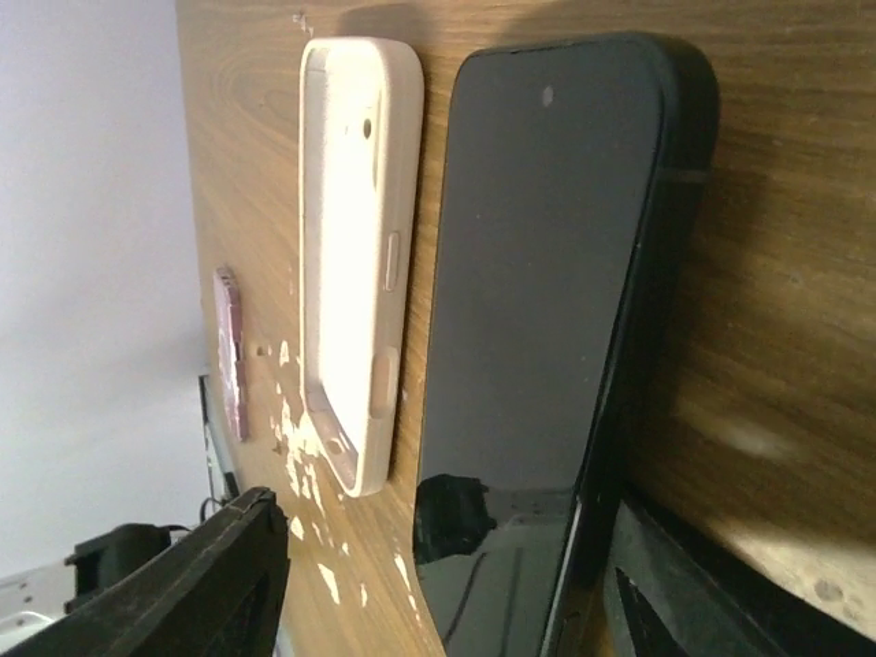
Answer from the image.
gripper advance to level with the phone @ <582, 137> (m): 0.012
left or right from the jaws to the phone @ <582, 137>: right
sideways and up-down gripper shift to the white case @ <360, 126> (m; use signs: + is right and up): -0.026, 0.055
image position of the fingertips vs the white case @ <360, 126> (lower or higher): lower
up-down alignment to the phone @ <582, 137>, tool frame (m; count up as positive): 0.063
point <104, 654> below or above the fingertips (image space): below
